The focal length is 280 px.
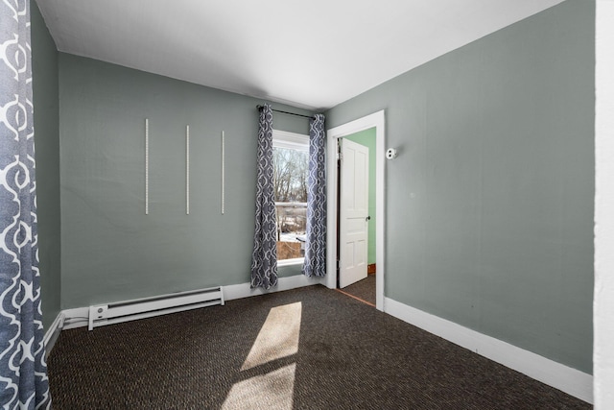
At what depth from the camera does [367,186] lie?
4.44 metres

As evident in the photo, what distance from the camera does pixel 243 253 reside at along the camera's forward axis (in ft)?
11.2

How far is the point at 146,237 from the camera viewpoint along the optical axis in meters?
2.87

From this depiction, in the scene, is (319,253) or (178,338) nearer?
(178,338)

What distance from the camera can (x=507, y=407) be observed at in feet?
5.42

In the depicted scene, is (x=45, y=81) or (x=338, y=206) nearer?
(x=45, y=81)

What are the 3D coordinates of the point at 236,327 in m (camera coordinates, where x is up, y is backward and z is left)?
(-1.13, -2.61, 0.65)

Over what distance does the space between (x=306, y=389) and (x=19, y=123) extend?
202cm

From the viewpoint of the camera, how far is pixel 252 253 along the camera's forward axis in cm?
346

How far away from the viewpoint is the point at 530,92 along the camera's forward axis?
6.51 feet

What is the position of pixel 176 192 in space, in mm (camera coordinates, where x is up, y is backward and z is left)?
(133, -3016, 1395)

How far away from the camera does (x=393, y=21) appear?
208cm

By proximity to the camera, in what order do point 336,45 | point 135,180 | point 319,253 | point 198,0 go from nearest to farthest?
point 198,0, point 336,45, point 135,180, point 319,253

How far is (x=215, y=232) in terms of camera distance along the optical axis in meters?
3.25

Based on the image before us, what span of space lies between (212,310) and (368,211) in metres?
2.78

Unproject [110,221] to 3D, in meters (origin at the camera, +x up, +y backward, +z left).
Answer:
(-0.16, -2.70, 1.87)

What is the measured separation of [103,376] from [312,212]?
102 inches

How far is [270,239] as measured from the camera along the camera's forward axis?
3457mm

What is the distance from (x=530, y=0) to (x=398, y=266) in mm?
2291

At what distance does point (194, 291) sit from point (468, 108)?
10.4 feet

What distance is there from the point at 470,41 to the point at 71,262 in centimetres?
392

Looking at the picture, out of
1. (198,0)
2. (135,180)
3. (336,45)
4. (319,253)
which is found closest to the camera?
(198,0)
